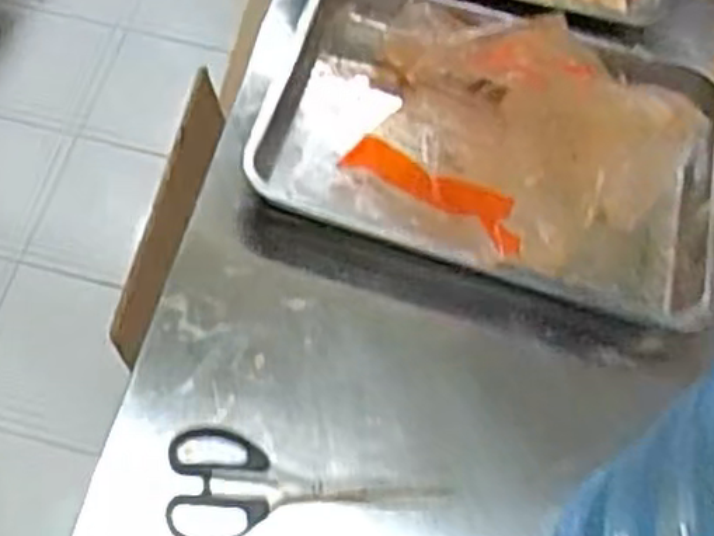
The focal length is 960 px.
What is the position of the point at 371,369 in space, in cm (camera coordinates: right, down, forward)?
(1.0, 7.9, 76.1)

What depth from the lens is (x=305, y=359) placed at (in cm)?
74.9

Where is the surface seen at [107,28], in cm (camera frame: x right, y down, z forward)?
(-48.7, -46.8, 183.0)

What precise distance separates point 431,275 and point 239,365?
18.7 centimetres

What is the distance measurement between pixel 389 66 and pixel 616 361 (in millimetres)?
341

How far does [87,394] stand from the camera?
1510 mm

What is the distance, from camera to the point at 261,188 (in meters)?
0.78

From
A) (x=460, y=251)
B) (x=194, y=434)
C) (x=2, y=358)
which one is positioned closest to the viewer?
(x=194, y=434)

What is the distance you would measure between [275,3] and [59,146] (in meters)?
0.86

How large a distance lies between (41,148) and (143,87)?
228 millimetres

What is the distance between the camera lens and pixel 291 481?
69.1cm

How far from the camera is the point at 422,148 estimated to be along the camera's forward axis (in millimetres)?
790

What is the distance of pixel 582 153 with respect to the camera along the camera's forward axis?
81.7 centimetres

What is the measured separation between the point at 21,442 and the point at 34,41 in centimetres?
79.0

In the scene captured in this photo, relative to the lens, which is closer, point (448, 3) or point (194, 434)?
point (194, 434)

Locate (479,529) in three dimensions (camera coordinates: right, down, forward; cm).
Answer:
(8.3, 18.2, 69.3)

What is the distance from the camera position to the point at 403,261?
2.680 feet

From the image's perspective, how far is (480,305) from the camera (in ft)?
2.68

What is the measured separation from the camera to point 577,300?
2.642 ft

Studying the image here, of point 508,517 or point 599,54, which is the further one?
point 599,54

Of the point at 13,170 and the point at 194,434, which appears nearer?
the point at 194,434

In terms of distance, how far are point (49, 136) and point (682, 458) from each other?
4.577 feet

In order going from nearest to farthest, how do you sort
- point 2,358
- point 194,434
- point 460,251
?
point 194,434 < point 460,251 < point 2,358
